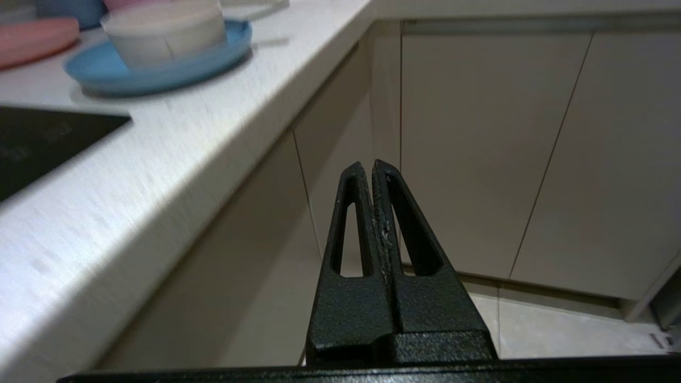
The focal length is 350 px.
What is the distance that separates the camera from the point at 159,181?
214mm

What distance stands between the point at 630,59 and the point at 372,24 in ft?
1.42

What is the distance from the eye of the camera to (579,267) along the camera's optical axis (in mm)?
869

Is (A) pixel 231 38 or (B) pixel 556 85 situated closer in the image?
(A) pixel 231 38

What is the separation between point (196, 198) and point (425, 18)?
1.833 feet

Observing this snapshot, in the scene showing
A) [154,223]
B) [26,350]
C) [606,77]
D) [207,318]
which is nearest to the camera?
[26,350]

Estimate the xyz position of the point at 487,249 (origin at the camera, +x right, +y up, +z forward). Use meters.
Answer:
(0.409, -0.142, 0.931)

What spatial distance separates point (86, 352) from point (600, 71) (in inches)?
29.78

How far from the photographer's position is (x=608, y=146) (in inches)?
25.45

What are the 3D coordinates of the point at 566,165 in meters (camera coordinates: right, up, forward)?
(0.473, 0.066, 0.698)

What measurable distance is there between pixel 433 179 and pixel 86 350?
766 millimetres

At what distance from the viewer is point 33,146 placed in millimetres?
265

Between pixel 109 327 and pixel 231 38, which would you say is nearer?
pixel 109 327

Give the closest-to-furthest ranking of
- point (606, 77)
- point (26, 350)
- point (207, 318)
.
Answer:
1. point (26, 350)
2. point (207, 318)
3. point (606, 77)

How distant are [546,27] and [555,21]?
0.01m

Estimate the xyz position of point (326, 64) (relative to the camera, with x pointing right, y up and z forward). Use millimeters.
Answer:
(-13, 160, 413)

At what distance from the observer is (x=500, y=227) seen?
867 mm

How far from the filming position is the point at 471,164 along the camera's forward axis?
2.530 feet

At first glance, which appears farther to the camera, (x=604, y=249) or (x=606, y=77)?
(x=604, y=249)

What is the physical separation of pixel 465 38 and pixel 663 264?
0.71 meters

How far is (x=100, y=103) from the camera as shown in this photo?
1.071 feet

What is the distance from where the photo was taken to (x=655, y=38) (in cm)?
52.2

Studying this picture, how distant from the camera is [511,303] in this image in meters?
1.02
